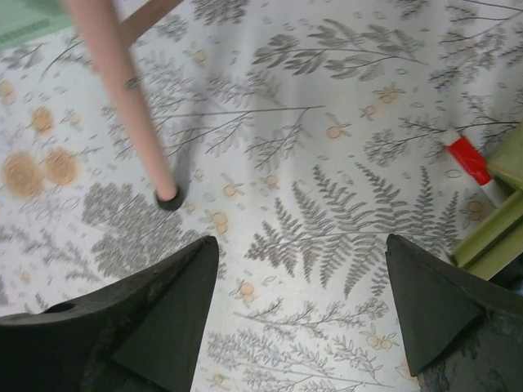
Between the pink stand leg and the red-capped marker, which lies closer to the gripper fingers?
pink stand leg

